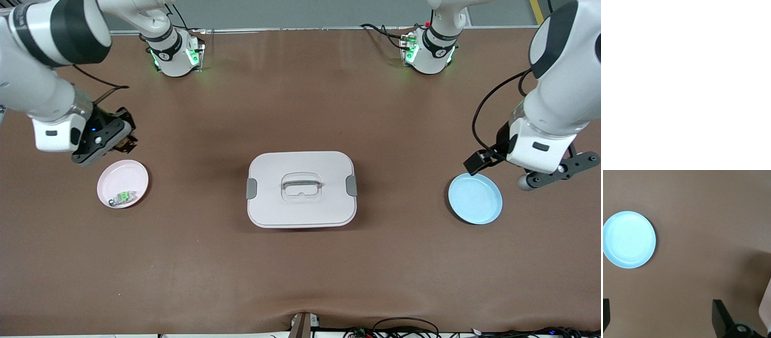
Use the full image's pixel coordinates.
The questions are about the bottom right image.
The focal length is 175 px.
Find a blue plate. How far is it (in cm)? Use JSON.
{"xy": [628, 246], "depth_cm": 57.5}
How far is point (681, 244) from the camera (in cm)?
56.1
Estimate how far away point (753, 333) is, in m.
0.106
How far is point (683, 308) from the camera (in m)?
0.578
